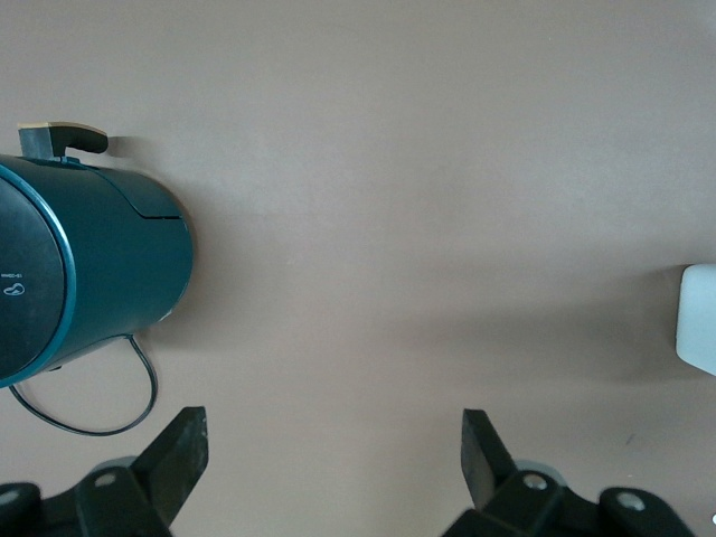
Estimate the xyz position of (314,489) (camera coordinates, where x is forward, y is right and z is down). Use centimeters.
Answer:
(66.1, -7.1, 33.1)

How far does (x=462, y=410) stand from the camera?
0.641 meters

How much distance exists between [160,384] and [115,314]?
0.232 m

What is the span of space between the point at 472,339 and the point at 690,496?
0.414m

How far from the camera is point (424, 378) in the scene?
63.7 centimetres

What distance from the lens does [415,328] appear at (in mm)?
628

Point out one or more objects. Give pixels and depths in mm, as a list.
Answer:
- big dark teal cylinder (90, 269): 397 mm

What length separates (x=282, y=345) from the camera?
63.5cm

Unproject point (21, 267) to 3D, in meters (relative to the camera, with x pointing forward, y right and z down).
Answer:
(0.372, -0.294, -0.005)

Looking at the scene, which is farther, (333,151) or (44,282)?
(333,151)

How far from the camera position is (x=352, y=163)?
0.602 meters

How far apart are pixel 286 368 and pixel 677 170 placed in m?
0.618

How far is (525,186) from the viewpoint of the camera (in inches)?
23.70

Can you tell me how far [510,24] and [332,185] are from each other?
0.321 m

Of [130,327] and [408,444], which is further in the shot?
[408,444]

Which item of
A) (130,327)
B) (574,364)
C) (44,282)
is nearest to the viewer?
(44,282)

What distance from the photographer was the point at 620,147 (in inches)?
23.37

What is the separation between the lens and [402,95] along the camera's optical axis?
1.937 ft
